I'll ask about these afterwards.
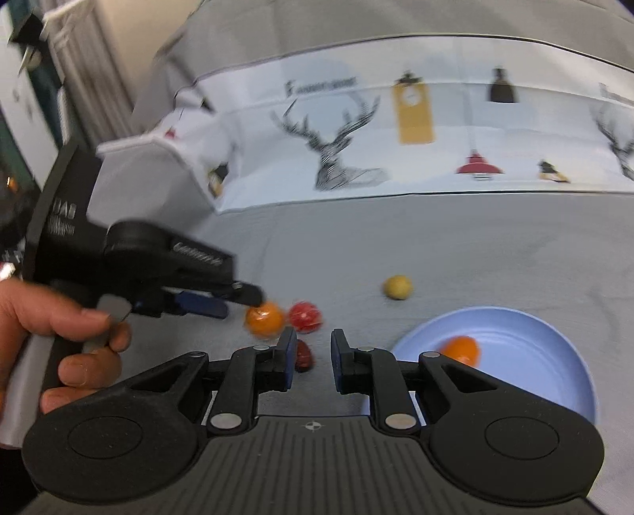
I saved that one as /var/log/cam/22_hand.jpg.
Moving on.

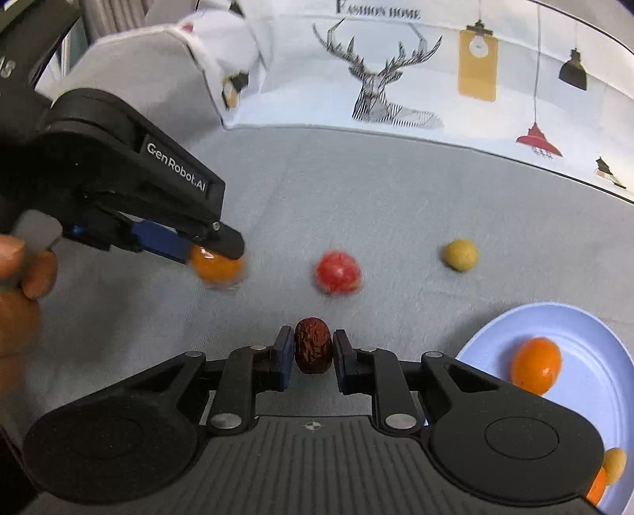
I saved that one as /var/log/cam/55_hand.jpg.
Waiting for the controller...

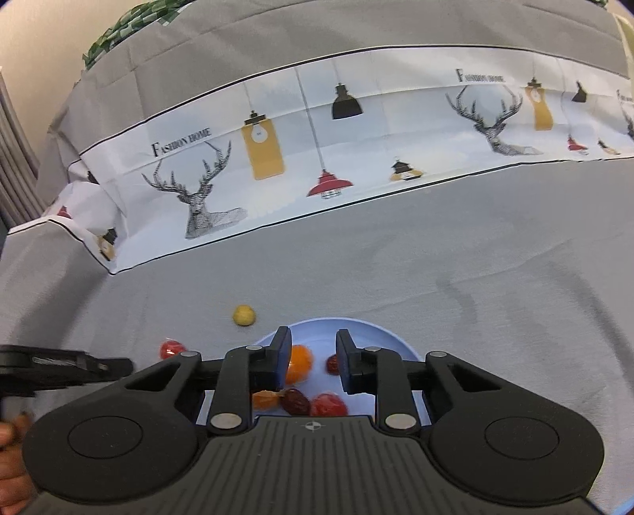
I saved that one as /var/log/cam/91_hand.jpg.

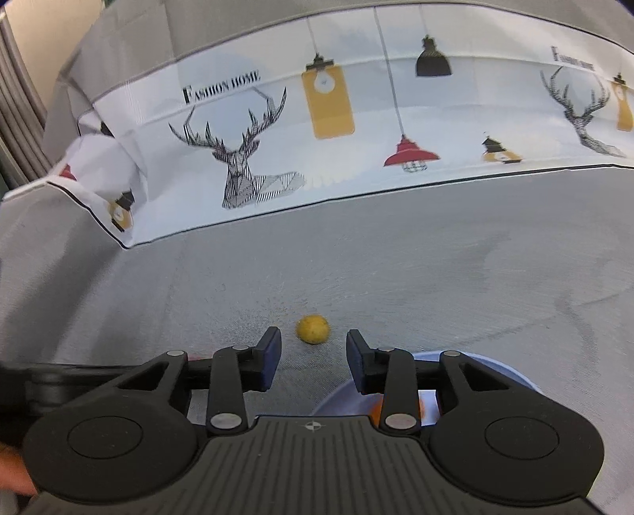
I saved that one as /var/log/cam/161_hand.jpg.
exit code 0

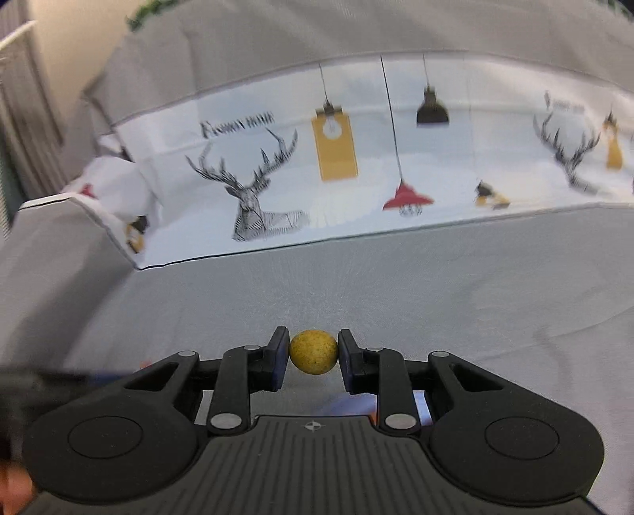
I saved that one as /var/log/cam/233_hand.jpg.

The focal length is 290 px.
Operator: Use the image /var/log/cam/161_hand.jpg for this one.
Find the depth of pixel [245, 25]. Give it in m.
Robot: 0.33 metres
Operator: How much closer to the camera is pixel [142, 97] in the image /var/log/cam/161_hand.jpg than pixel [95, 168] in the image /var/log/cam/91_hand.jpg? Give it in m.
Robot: 0.11 metres
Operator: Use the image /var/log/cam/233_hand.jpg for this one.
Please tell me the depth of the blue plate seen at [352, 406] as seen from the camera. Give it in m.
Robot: 0.22 metres
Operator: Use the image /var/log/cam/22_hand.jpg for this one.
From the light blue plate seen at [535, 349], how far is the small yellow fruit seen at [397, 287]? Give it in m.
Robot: 0.16 metres
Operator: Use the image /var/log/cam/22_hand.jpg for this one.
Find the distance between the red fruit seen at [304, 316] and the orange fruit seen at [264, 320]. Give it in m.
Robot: 0.04 metres
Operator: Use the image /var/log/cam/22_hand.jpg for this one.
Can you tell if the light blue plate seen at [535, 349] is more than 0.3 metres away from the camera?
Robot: no
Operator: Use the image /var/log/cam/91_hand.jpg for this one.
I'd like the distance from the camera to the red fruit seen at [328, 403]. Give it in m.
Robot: 0.23 metres
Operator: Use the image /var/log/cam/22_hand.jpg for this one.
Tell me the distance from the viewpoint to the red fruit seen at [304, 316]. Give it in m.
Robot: 0.29 metres
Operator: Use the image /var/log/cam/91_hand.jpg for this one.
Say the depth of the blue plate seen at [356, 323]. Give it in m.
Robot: 0.28 metres
